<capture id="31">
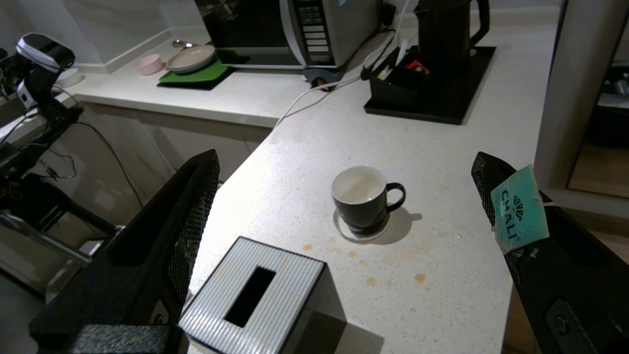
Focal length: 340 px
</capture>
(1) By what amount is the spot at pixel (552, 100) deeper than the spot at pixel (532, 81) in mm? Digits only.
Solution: 307
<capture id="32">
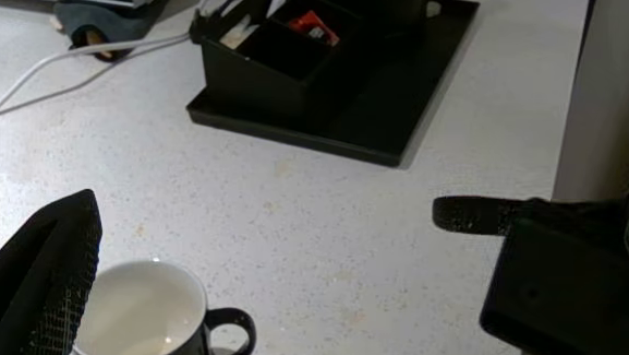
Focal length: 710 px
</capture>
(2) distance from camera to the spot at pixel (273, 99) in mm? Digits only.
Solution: 730
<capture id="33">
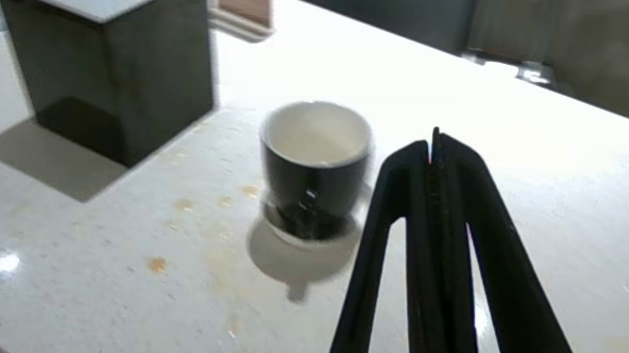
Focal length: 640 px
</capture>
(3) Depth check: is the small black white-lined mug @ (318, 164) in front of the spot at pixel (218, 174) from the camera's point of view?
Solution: yes
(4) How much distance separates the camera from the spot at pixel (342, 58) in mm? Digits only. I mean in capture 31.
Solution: 1010
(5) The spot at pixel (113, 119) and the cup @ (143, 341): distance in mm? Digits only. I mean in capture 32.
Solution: 388
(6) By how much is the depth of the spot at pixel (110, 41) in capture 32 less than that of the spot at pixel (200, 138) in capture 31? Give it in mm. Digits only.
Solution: 407
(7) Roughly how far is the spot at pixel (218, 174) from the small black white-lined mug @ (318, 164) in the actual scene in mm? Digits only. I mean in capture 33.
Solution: 170
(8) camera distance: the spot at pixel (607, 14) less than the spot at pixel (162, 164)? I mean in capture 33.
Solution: no
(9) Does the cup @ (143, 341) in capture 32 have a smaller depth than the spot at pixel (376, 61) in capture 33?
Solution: yes
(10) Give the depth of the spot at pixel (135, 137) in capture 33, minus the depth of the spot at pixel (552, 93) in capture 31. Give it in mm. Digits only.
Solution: -479
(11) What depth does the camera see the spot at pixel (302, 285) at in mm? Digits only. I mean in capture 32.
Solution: 591
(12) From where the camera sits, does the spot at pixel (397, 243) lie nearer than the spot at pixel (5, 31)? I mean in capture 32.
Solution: yes
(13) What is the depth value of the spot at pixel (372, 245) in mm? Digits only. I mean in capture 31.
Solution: 574
